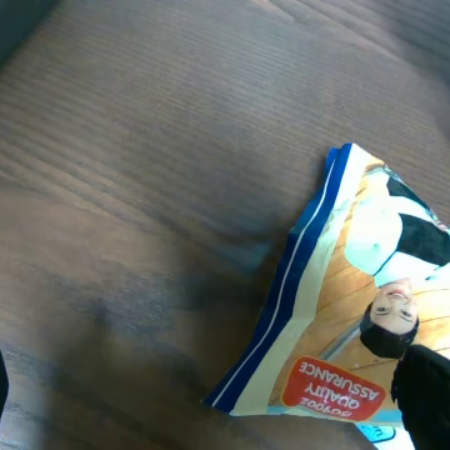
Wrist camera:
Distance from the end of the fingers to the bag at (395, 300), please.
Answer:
About 7.6 centimeters.
